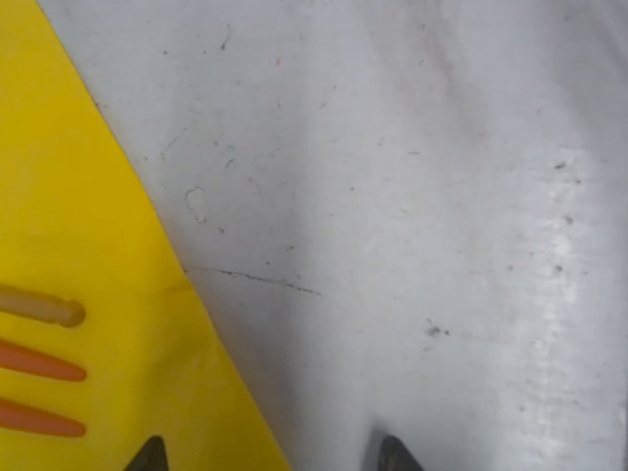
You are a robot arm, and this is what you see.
<question>What is the distance between the camera and the point at (589, 336) in inches? No need to be exact. Spell it out.</question>
<answer>four inches</answer>
<question>What's the camera's distance to the point at (139, 111) in inches? No need to be exact. Spell it out.</question>
<answer>five inches</answer>
<question>From this vantage point, how far off is the point at (172, 319) in inches? No need to be exact. Spell it out.</question>
<answer>four inches</answer>
<question>What is the distance between the point at (449, 300) and the point at (139, 111), measured point to point in inches? No need to be exact. Spell it out.</question>
<answer>four inches</answer>
<question>I'd like to know the distance between the point at (322, 87) and the point at (411, 271). Answer in inches. No need to be exact. Spell it out.</question>
<answer>two inches</answer>
